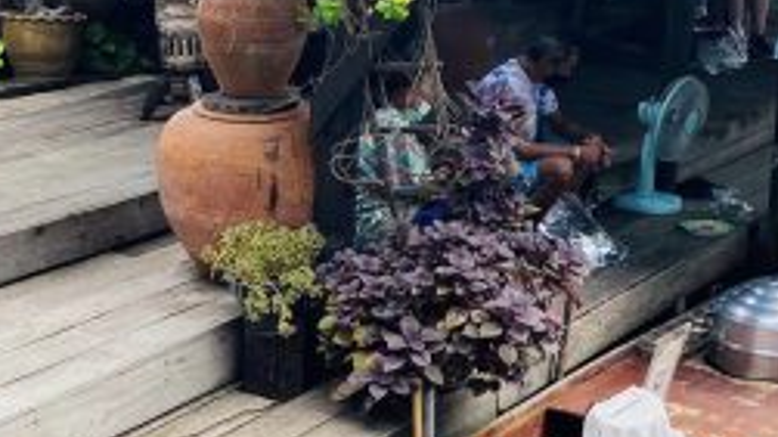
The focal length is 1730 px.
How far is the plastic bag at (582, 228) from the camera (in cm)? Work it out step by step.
Opposite edges: (552, 203), (614, 264)
True size ~ 34.6 cm
Size in pixels = sqrt((614 - 552)**2 + (264 - 203)**2) = 87 px
Depth = focal length * true size / size in pixels = 1730 * 34.6 / 87 = 688.0 cm
